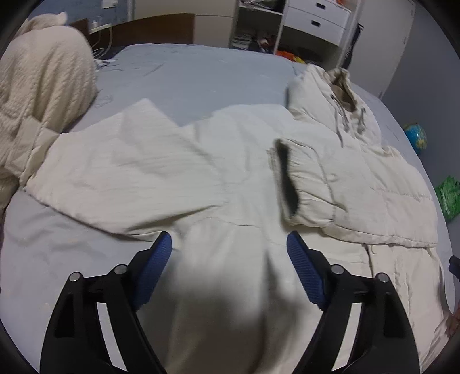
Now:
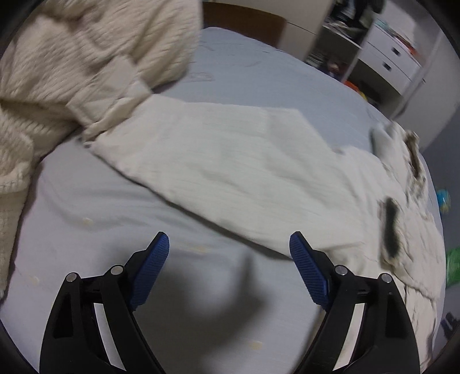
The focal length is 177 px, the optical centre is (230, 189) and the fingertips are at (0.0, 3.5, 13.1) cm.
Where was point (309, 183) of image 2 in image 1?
[142, 161]
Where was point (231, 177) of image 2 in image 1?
[88, 180]
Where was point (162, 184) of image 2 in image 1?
[53, 200]
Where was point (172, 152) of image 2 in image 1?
[60, 175]
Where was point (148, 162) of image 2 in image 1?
[49, 188]
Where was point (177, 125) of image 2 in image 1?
[68, 153]
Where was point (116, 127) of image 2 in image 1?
[38, 170]
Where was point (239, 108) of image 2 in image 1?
[106, 120]
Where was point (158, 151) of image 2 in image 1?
[54, 178]
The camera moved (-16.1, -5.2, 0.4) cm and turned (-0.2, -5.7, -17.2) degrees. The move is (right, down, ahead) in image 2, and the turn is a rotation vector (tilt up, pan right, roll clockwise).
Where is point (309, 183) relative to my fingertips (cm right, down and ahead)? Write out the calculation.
Match in image 1: (142, 161)
Lens distortion: too large to triangulate
Depth by eye ≈ 19.4 cm
Right of the camera ≈ 9.4 cm
Down from the camera ≈ -0.6 cm
Offset = (right, down, depth) − fingertips = (9.4, -0.6, 19.4) − (0.0, 3.5, 13.1) = (9.4, -4.1, 6.3) cm
Would closing now pinch that exact spot? no
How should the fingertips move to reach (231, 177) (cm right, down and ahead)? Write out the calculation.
Match in image 1: (88, 180)
Lens distortion: too large to triangulate
Depth by eye ≈ 19.3 cm
Right of the camera = (x − centre x) × depth / focal length = (231 − 230) × 19.3 / 177 = 0.1 cm
Down from the camera = (y − centre y) × depth / focal length = (177 − 189) × 19.3 / 177 = -1.3 cm
Offset = (right, down, depth) − fingertips = (0.1, -1.3, 19.3) − (0.0, 3.5, 13.1) = (0.1, -4.8, 6.2) cm
Would closing now pinch that exact spot? no
